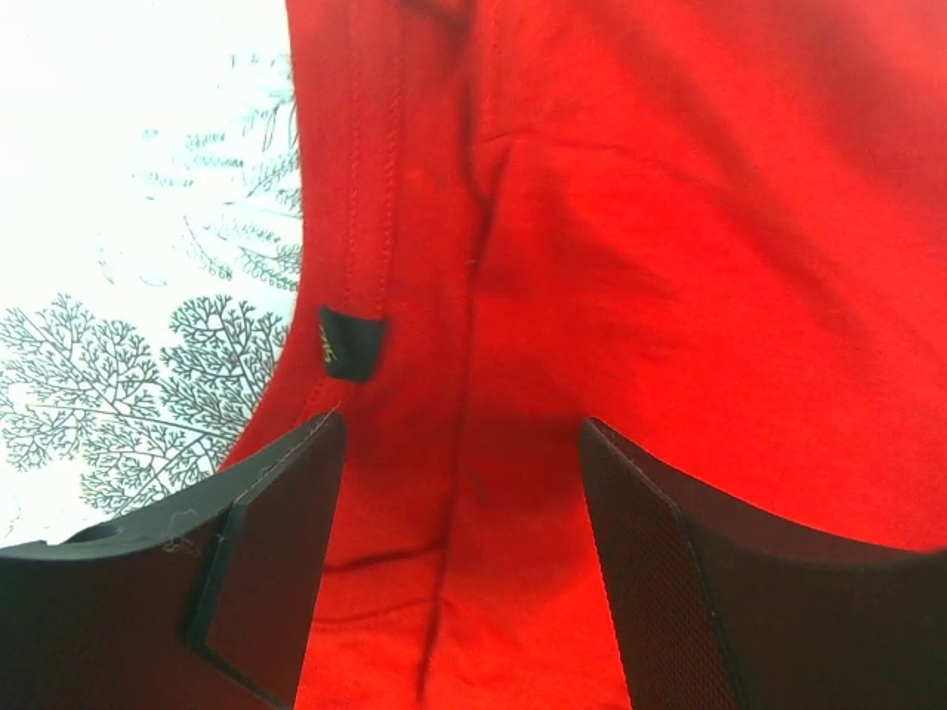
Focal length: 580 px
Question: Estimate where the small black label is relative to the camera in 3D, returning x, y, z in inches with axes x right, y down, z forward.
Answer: (-1.1, -0.2, 5.6)

